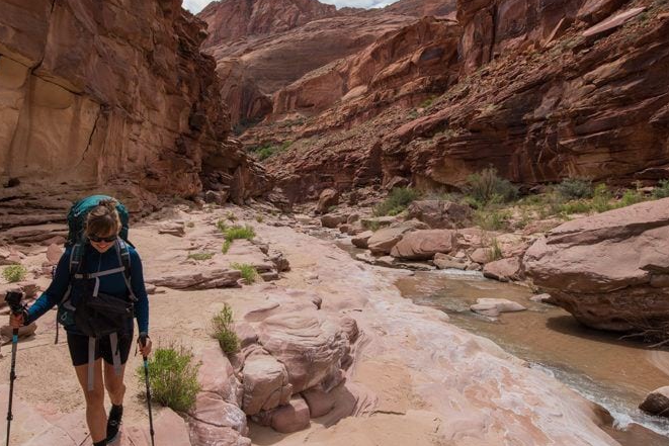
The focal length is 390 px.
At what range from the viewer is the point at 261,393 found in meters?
3.52

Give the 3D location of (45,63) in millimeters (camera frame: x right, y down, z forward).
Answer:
(-6465, -3572, 7528)

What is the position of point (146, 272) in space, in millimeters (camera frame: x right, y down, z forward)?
(-3320, 863, 6310)

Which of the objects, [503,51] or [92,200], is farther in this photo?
[503,51]

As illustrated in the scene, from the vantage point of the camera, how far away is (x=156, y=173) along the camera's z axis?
1506 centimetres

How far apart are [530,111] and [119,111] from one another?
23074mm

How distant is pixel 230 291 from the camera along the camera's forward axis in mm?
5943

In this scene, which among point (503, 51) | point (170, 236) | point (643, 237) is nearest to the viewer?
point (643, 237)

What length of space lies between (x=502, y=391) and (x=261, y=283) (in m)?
3.97

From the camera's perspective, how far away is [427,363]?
537cm

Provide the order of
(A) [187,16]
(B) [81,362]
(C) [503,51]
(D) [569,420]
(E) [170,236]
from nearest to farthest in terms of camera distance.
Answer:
(B) [81,362] → (D) [569,420] → (E) [170,236] → (A) [187,16] → (C) [503,51]

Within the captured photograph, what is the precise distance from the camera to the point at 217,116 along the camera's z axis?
79.3 ft

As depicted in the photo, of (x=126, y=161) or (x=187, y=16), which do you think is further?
(x=187, y=16)

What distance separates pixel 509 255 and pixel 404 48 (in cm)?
4212

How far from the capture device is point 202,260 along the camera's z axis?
294 inches

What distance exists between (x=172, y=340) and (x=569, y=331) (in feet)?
24.2

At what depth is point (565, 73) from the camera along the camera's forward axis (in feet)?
78.6

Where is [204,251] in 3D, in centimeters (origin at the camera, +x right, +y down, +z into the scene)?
(-297, 63, 834)

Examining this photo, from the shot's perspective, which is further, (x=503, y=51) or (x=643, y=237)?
(x=503, y=51)

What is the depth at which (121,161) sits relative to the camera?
12.3 m

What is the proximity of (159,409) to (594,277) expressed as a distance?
24.9 feet

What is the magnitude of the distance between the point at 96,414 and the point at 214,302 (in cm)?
315

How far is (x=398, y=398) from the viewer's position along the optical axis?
4.46 meters
